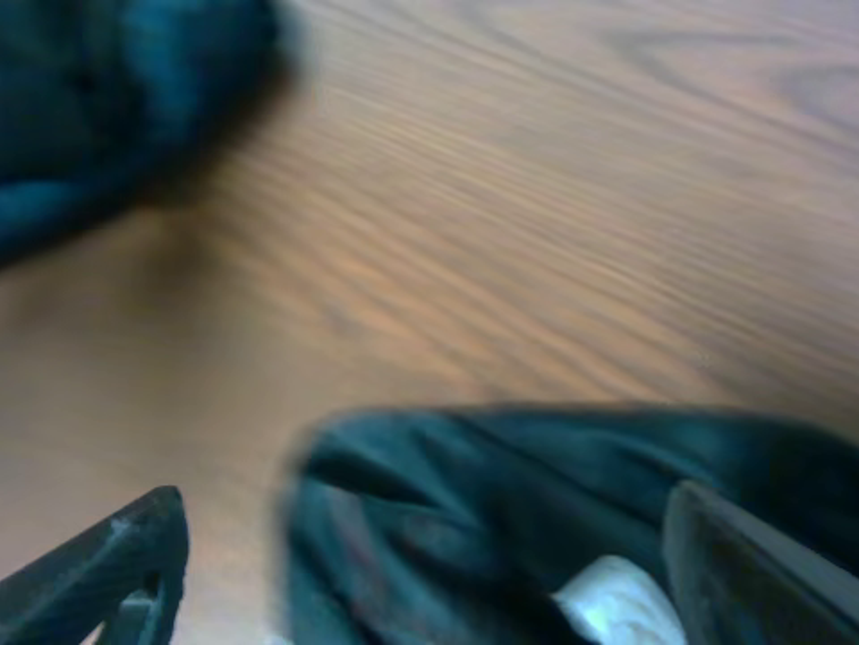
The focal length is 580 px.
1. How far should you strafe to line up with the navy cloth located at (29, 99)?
left: 18.0 centimetres
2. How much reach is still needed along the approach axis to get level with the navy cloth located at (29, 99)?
20.7 centimetres
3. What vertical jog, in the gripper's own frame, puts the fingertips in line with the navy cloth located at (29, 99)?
up: 5.4 centimetres
